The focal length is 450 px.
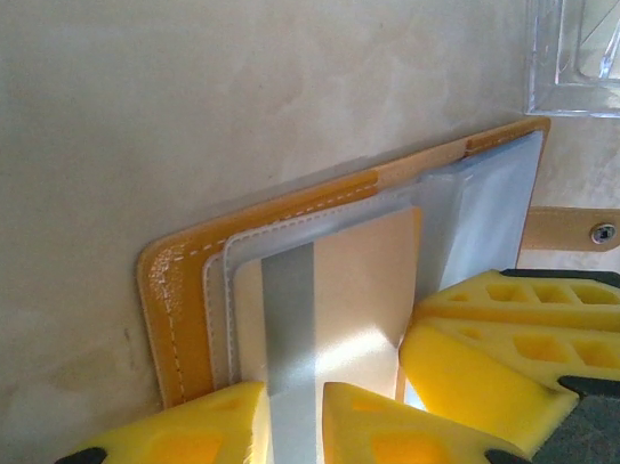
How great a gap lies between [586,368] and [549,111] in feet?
0.349

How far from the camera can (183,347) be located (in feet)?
0.253

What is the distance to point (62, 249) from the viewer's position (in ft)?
0.197

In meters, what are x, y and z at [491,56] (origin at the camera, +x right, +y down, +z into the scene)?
(0.053, -0.052, 0.135)

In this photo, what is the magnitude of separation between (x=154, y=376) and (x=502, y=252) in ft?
0.440

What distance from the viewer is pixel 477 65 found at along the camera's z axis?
130mm

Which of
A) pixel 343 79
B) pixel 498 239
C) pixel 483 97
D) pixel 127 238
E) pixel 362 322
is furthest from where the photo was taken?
pixel 498 239

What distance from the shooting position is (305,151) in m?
0.089

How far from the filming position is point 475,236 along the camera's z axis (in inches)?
5.66

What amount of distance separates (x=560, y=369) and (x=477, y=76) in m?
0.083

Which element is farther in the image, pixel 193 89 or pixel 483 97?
pixel 483 97

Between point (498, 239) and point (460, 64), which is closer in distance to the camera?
point (460, 64)

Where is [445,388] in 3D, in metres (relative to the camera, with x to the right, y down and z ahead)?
(0.034, 0.039, 0.112)

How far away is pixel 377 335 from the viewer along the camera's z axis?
118 millimetres

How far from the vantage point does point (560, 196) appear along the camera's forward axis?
0.791 ft

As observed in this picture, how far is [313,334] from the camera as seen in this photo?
0.100 metres

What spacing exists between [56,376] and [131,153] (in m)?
0.035

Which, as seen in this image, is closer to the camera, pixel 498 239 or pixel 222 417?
pixel 222 417

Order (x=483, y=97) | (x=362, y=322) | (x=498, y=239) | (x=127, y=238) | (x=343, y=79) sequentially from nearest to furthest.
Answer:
(x=127, y=238), (x=343, y=79), (x=362, y=322), (x=483, y=97), (x=498, y=239)

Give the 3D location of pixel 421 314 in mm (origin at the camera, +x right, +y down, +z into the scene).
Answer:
(31, 23, 127)

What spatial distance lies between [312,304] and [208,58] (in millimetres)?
53

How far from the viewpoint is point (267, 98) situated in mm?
78

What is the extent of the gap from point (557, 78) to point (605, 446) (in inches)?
5.07
